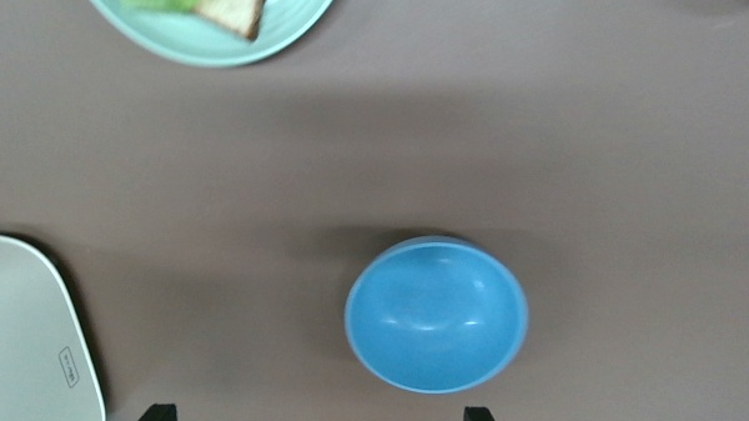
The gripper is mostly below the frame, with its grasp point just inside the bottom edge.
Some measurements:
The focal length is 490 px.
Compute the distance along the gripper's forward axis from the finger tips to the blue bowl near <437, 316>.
The blue bowl near <437, 316>: 9.8 inches.
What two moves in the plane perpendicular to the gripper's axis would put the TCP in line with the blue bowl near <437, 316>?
It's 3.2 inches to the right and 1.2 inches down.
